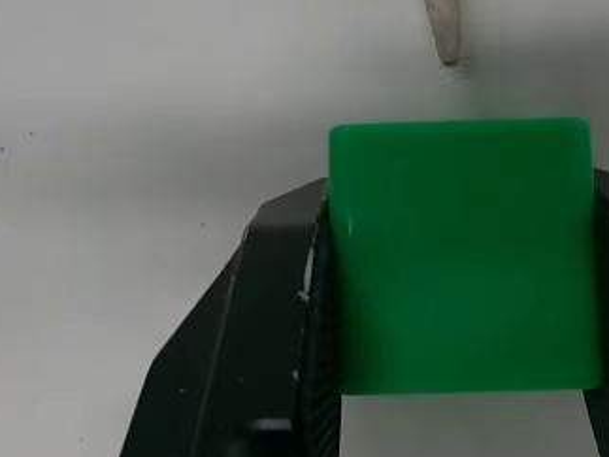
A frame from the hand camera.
Operator: Answer this for the image: point (270, 212) closer to the camera than point (34, 248)? Reply YES or NO.
Robot: YES
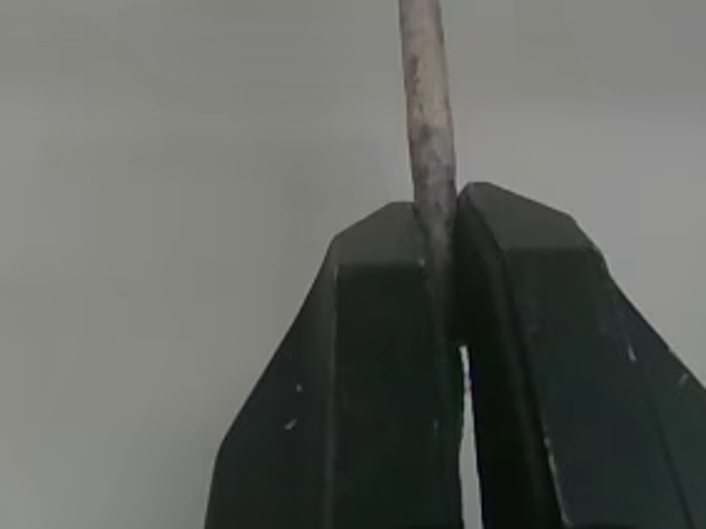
Operator: Answer this for the image: point (465, 235) closer to the camera than point (26, 520)? Reply YES or NO.
Robot: YES
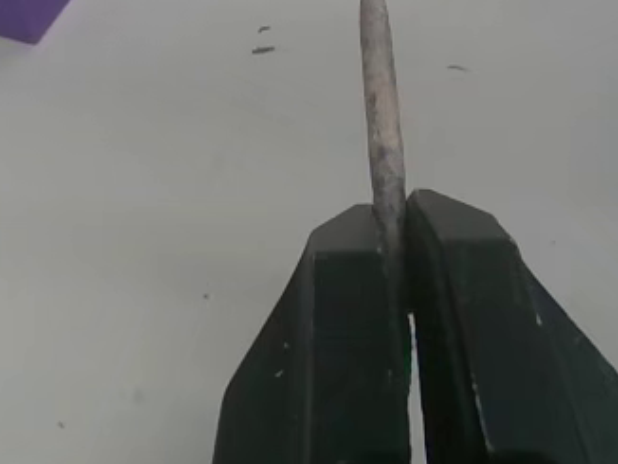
Operator: Answer this for the image: point (484, 110) closer to the camera than point (376, 88)? Reply YES or NO.
Robot: NO
